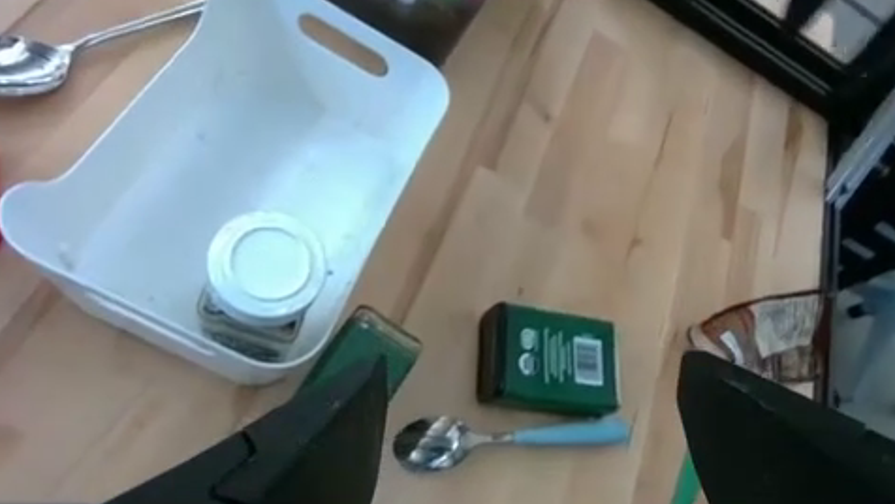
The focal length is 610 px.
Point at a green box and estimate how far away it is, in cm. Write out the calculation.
Location: (548, 350)
Endpoints: (480, 351), (616, 369)
Apparent size = sqrt((616 - 480)**2 + (369 - 351)**2) = 137 px
True size ~ 8.6 cm
Distance = focal length * true size / apparent size = 610 * 8.6 / 137 = 38.3 cm
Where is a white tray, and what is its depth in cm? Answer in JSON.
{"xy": [264, 126], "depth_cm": 37.6}
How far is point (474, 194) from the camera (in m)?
0.423
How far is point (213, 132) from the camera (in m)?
0.361
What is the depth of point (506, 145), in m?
0.451
